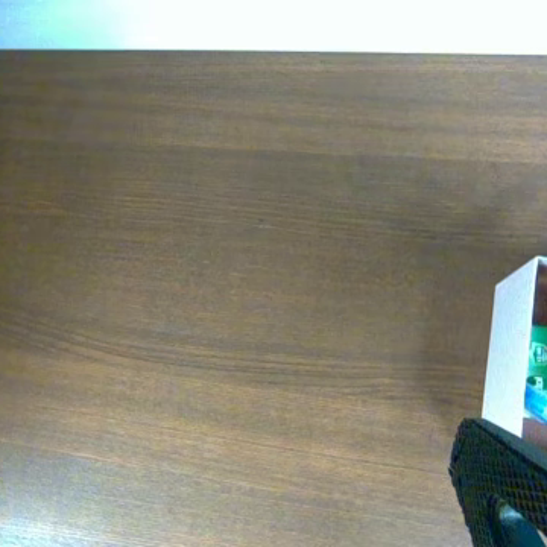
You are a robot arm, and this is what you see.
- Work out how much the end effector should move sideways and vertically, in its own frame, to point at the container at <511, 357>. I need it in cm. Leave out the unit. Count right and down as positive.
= 25.1, 18.2
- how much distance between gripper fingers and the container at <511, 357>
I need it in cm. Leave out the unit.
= 42.0
